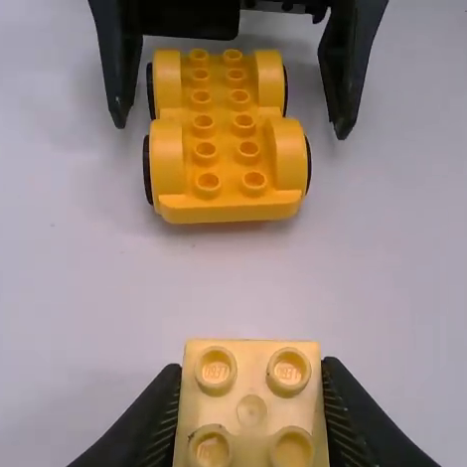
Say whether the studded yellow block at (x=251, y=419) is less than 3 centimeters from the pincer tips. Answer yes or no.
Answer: Yes.
